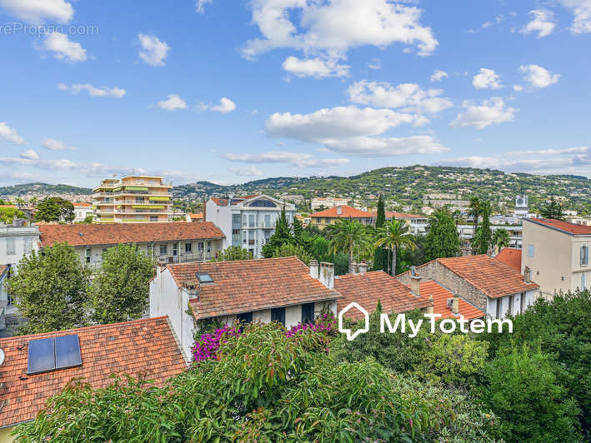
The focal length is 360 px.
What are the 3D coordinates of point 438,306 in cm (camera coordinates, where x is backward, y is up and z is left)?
(-2383, -566, -944)

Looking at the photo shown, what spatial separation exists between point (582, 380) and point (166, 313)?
687 inches

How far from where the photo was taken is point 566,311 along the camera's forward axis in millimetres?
15980

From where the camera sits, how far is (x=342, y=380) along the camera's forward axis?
608 cm

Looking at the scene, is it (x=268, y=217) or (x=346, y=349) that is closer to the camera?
(x=346, y=349)

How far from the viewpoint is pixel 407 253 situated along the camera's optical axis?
175 ft

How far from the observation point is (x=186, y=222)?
53.7m

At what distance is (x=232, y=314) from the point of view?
1486 centimetres

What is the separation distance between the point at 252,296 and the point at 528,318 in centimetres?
1260

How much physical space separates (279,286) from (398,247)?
31492 mm

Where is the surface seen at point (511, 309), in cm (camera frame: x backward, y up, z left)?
(-2662, -647, -1581)

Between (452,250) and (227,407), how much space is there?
4509cm

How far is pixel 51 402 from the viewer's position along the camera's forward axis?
5.81 metres

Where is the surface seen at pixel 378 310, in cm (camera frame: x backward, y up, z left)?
(-1495, -370, -342)

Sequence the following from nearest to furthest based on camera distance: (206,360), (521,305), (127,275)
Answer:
(206,360)
(127,275)
(521,305)

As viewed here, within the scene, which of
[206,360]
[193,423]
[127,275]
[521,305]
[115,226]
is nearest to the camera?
[193,423]

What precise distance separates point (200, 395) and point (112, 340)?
1047 centimetres

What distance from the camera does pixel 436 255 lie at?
46.0m

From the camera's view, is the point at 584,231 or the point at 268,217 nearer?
the point at 584,231

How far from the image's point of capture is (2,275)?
70.7 ft

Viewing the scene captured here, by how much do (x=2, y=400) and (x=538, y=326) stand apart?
20424 millimetres

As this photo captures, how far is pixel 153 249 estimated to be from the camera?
155ft

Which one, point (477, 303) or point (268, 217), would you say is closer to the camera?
point (477, 303)
